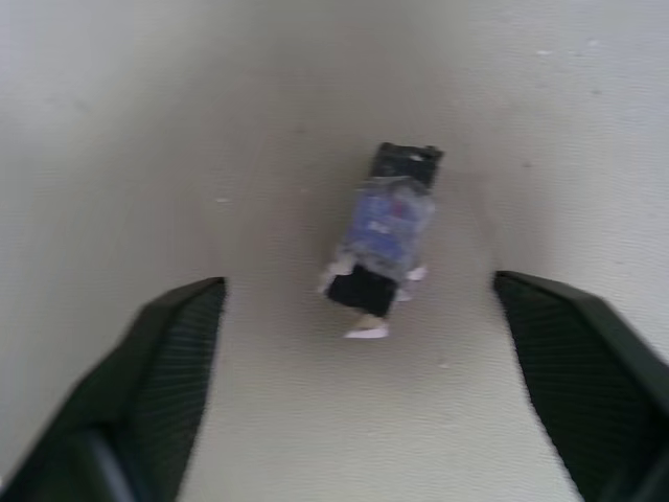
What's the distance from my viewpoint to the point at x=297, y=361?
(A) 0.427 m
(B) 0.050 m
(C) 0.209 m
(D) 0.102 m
D
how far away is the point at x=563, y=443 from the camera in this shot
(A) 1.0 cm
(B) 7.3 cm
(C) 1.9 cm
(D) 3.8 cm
B
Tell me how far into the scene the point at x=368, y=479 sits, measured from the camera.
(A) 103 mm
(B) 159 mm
A
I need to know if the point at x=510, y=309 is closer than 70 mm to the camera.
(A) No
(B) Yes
A
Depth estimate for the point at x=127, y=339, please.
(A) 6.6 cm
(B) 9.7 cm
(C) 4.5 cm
A
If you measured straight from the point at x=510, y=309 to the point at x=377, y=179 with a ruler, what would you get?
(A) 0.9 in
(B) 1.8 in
B
